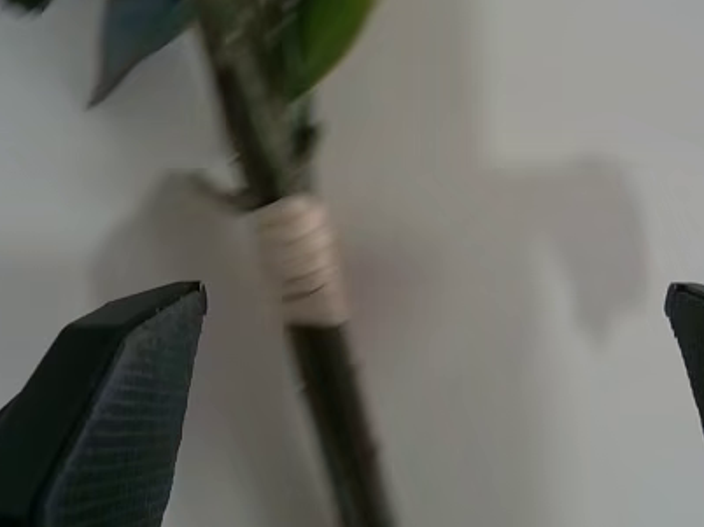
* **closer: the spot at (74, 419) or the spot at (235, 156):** the spot at (74, 419)
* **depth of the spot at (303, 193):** 11 centimeters
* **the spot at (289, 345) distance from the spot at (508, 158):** 6 centimeters
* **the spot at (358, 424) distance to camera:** 12 centimeters
